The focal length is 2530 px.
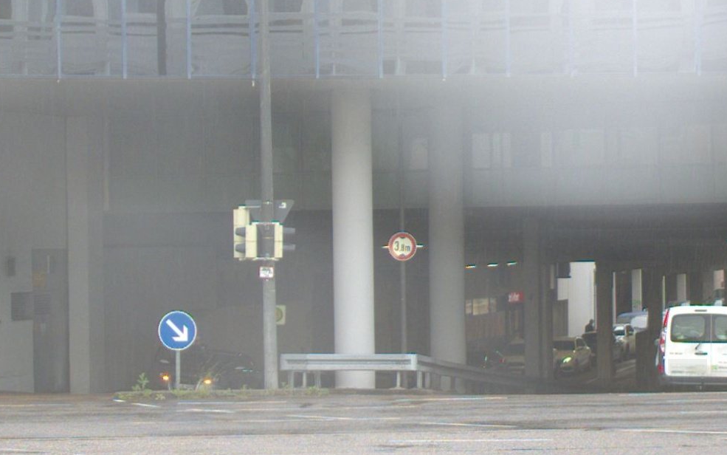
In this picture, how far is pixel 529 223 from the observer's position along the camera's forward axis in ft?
226

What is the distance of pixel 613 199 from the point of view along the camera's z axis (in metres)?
57.4

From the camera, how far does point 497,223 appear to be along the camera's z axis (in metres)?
69.0

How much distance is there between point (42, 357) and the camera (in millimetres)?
57053

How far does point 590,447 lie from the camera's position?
21.8 m

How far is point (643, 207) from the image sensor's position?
220 feet
